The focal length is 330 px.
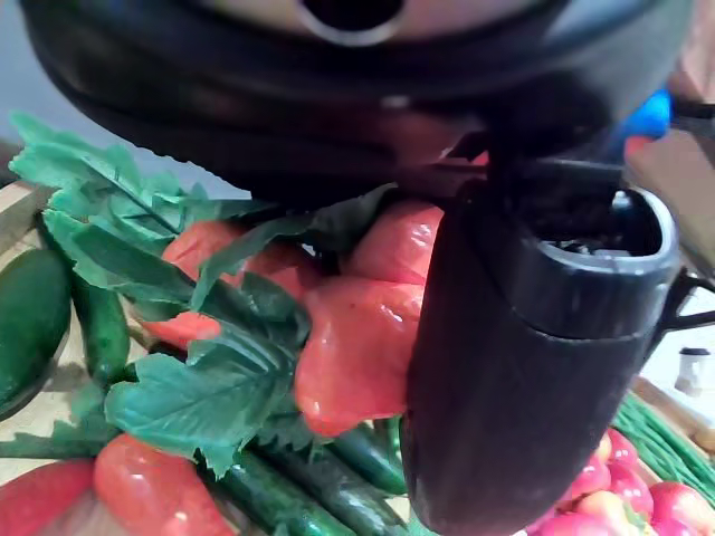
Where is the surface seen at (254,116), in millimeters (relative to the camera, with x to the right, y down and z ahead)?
(-17, -24, 47)

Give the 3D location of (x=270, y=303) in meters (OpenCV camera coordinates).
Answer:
(-0.029, 0.005, 0.095)

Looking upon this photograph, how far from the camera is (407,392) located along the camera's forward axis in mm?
76

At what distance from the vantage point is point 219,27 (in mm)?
37

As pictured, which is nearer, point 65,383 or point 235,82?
point 235,82

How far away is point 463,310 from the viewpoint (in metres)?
0.05

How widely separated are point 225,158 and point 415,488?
81mm

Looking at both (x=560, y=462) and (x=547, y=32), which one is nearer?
(x=547, y=32)

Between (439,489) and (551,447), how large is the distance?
0.03 m

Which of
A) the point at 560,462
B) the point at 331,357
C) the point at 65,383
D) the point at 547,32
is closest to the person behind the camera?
the point at 547,32

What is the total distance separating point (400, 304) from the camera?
8.0 centimetres

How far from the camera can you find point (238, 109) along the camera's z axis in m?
0.05

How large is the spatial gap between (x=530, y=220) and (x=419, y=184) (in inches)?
1.62

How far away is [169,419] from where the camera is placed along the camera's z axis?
11.0 cm

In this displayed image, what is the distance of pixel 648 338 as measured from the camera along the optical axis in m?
0.05

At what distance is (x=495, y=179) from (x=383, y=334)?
4.3cm

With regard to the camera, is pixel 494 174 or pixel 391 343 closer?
pixel 494 174

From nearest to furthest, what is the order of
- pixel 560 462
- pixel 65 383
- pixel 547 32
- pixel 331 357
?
1. pixel 547 32
2. pixel 560 462
3. pixel 331 357
4. pixel 65 383

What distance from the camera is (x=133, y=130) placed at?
2.05 inches

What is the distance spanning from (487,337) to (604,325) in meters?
0.01

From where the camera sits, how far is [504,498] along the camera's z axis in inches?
2.54

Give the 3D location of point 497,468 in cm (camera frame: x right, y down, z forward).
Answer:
(2.3, 3.3, 6.0)
